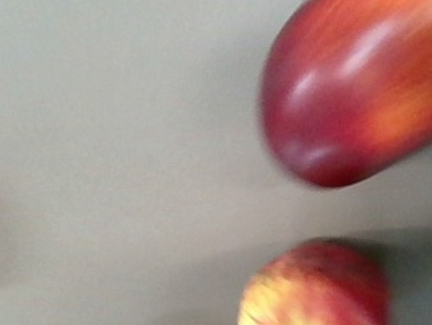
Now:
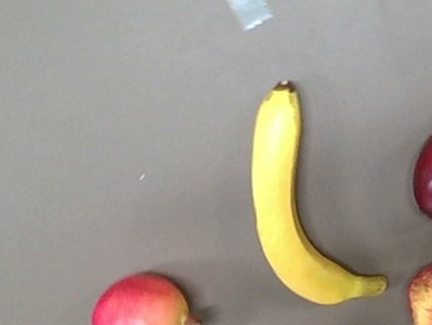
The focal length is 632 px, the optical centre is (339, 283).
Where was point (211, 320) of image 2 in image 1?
out of view
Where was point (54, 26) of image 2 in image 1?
out of view
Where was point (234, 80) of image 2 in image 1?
out of view
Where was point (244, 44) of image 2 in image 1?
out of view
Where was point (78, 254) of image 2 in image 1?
out of view
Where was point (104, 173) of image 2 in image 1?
out of view
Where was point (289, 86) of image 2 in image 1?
out of view
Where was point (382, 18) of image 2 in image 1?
out of view
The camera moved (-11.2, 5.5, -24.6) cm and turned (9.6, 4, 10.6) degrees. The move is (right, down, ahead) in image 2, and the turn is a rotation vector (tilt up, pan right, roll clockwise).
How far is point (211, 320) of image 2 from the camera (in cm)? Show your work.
Same point in image 1: out of view, so can't triangulate
Estimated depth ≈ 57.0 cm
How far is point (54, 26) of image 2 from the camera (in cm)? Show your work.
Same point in image 1: out of view, so can't triangulate
Estimated depth ≈ 48.1 cm
